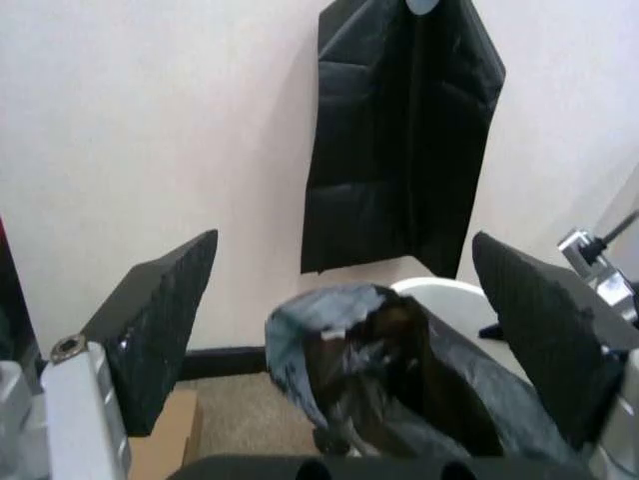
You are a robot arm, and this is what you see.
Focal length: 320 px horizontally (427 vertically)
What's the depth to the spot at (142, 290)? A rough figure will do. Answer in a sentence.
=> Seen from the camera, the spot at (142, 290) lies at a depth of 3 inches.
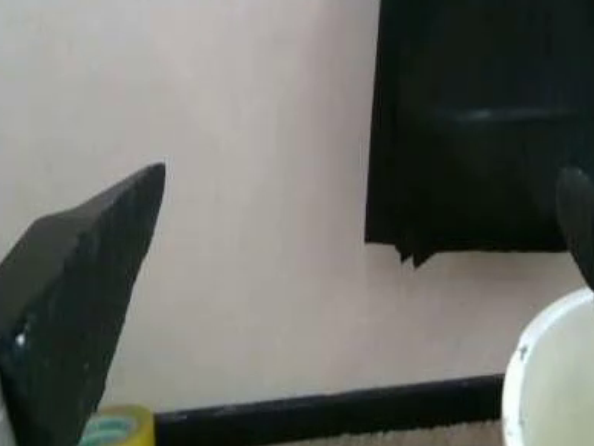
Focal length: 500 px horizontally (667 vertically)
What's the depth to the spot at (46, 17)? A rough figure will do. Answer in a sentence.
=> Seen from the camera, the spot at (46, 17) lies at a depth of 19 inches.
